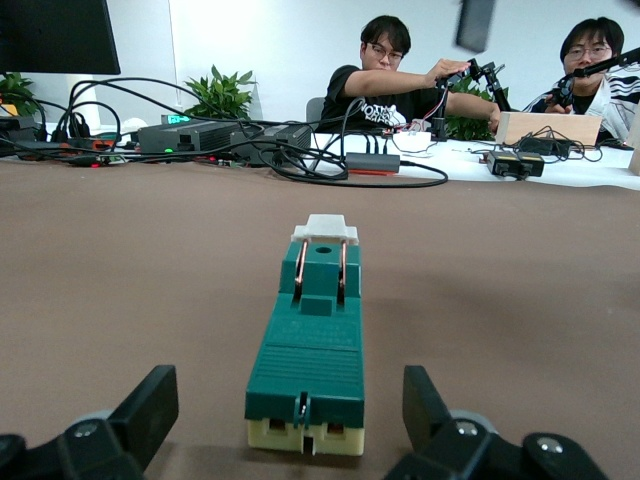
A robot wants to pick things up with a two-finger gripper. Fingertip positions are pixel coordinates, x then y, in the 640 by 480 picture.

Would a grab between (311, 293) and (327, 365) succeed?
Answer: No

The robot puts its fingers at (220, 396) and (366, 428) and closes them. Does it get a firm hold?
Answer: No

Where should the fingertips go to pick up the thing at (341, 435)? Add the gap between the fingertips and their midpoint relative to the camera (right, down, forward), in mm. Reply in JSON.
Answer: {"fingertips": [[256, 320], [381, 327]], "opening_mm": 65, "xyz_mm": [-2, 41, 200]}

